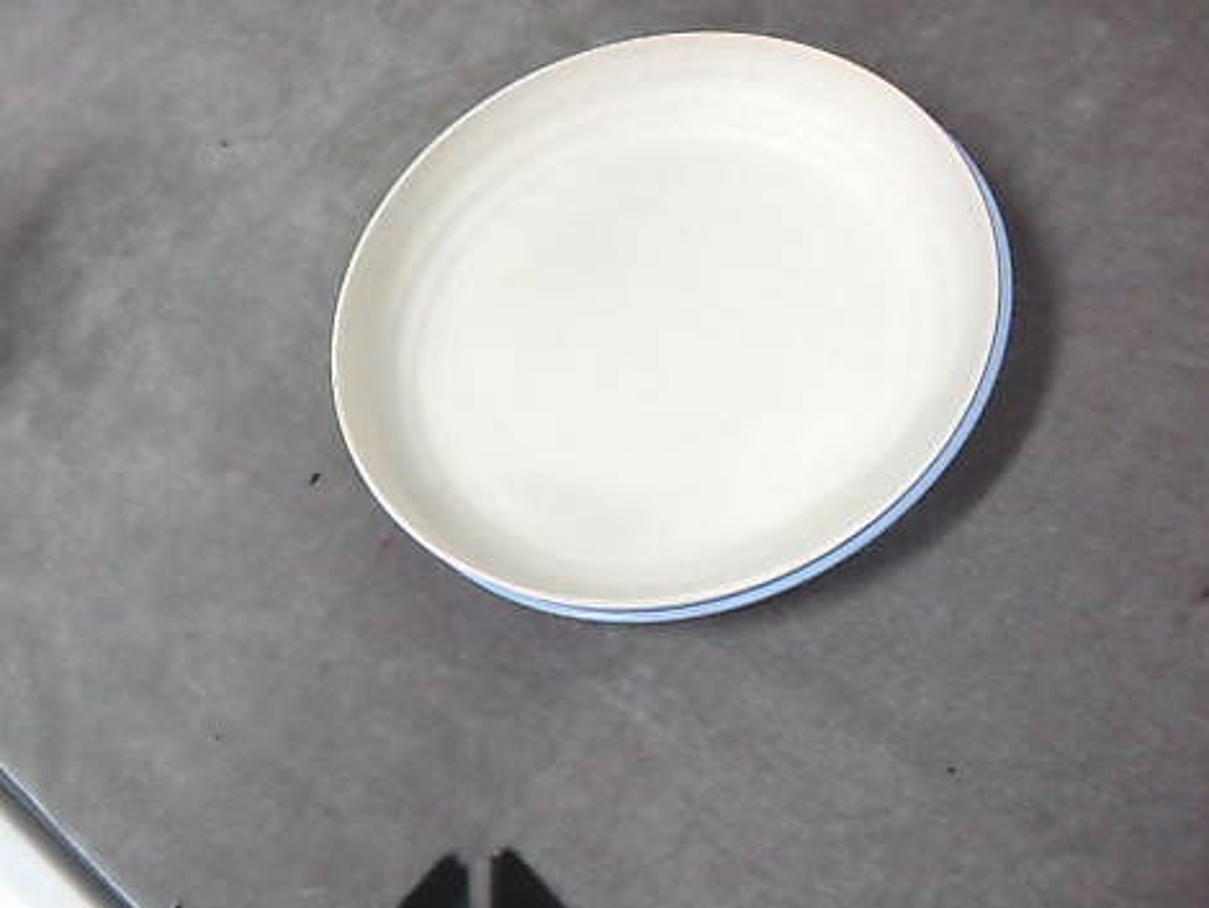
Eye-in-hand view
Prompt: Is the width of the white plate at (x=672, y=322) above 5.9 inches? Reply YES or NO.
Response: YES

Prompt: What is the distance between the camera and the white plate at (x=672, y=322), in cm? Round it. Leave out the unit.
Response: 38

